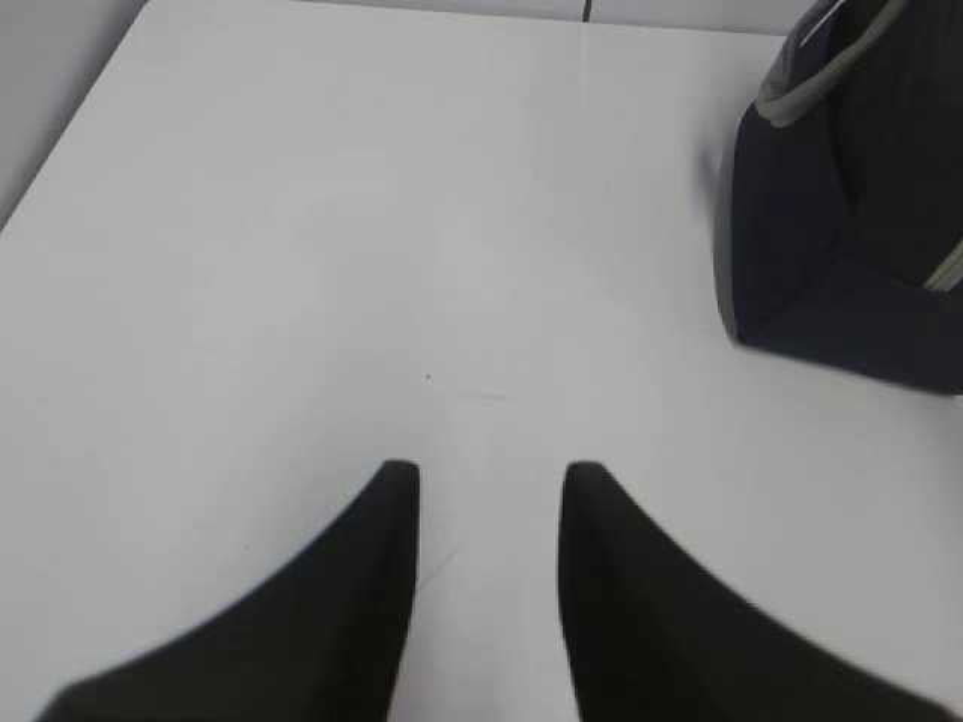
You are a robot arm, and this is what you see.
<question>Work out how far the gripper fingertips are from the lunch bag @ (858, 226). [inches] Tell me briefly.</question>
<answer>The gap between the jaw tips and the lunch bag @ (858, 226) is about 13.0 in.</answer>
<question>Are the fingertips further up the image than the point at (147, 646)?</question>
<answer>Yes.</answer>
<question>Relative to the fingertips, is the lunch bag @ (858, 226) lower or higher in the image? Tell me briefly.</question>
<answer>The lunch bag @ (858, 226) is higher in the image.</answer>
